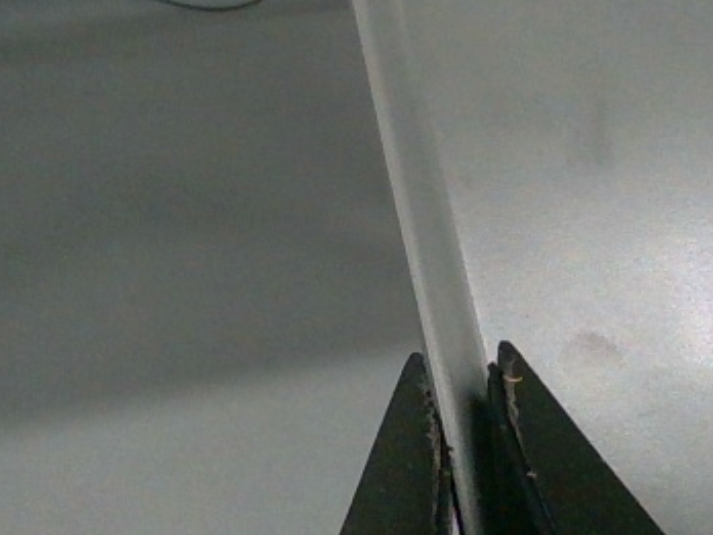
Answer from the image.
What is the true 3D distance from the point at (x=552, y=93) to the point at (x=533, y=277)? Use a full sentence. The direct distance between the point at (x=552, y=93) and the point at (x=533, y=277) works out to 3.0 cm.
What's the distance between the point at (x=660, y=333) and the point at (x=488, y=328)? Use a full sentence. The point at (x=488, y=328) lies at a distance from the point at (x=660, y=333) of about 2.2 cm.
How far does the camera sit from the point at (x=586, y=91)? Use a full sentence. The distance between the lens and the point at (x=586, y=91) is 11.9 cm.
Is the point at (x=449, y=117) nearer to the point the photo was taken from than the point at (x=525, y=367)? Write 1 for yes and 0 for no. 0
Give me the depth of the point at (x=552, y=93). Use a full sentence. The point at (x=552, y=93) sits 11.9 cm from the camera.
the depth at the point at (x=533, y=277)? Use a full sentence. The distance between the lens and the point at (x=533, y=277) is 10.8 cm.
